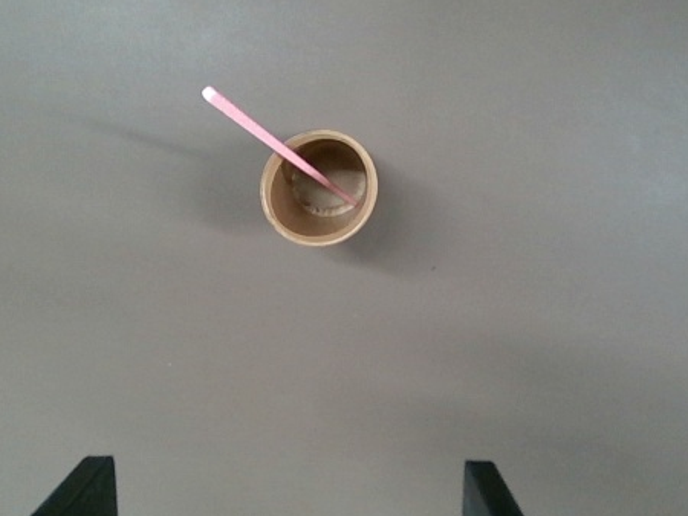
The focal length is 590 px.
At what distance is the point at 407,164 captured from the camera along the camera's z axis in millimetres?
531

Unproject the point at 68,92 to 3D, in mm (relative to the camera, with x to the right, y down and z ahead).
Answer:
(-250, -150, 528)

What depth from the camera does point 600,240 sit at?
1.768 feet

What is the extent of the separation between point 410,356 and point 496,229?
0.470ft

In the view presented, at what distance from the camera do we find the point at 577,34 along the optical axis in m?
0.507

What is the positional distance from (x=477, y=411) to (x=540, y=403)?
60 mm

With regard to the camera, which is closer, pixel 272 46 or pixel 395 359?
pixel 272 46

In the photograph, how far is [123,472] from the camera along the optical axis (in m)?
0.597

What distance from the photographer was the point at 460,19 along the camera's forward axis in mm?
507

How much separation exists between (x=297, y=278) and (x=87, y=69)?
0.267 m

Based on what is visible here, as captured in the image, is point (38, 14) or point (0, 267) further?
point (0, 267)

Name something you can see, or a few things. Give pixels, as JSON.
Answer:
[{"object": "chopstick", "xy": [277, 142]}]

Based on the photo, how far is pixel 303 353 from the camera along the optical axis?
567 millimetres

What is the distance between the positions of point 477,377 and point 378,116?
10.32 inches

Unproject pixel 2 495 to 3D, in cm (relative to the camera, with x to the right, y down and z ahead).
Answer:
(-35.7, 24.8, 60.6)

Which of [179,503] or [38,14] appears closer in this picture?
[38,14]

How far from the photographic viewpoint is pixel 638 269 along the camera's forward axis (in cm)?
54.3

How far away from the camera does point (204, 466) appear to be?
1.945 feet
